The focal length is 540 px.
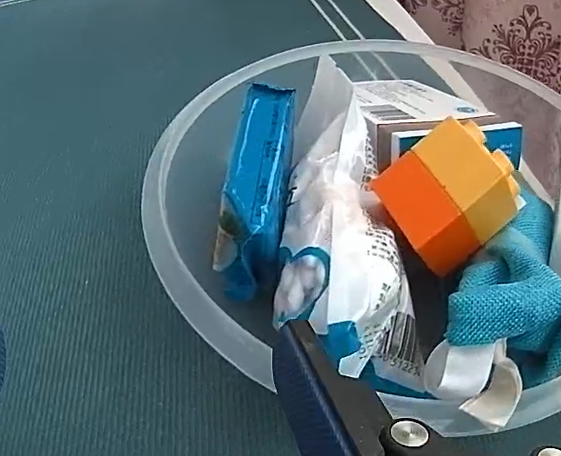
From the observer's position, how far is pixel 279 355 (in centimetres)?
11.6

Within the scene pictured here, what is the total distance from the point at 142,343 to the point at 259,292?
4.8 cm

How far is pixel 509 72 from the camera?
273mm

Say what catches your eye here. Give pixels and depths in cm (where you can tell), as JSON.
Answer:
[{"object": "orange-yellow brick", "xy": [441, 203], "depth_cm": 16.5}, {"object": "clear bowl", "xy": [179, 154]}]

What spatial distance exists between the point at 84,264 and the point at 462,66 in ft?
0.751

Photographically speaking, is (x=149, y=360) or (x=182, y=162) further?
(x=182, y=162)

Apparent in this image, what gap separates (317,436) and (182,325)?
119 millimetres

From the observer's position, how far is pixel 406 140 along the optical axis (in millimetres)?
192

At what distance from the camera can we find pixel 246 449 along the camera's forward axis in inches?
6.57

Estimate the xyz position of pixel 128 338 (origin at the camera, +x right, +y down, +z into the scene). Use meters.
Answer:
(-0.057, 0.043, 0.197)

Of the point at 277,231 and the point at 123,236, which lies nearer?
the point at 277,231

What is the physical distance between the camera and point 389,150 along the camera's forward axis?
0.197 metres

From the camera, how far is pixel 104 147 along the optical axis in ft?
0.926

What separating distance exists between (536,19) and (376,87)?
38.4 cm

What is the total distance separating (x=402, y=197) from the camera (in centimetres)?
17.4

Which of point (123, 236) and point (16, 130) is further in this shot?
point (16, 130)

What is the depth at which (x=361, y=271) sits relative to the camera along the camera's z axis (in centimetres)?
15.2

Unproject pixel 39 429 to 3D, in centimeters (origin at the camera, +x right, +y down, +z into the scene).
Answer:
(-8.1, 7.3, 16.5)
